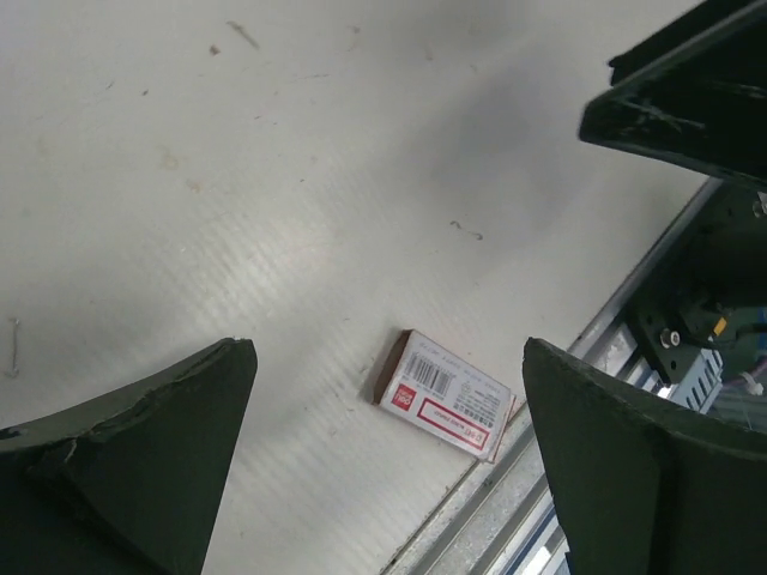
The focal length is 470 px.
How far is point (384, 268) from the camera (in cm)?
23.0
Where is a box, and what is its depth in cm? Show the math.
Location: (429, 388)
Endpoints: (429, 430), (464, 362)
Span in the image = sqrt((464 - 429)^2 + (430 - 362)^2) = 76 px
True span ≈ 3.7 cm
Distance = focal length * true span / span in the image = 470 * 3.7 / 76 = 22.9 cm
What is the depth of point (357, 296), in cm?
22.2
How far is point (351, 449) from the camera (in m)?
0.215
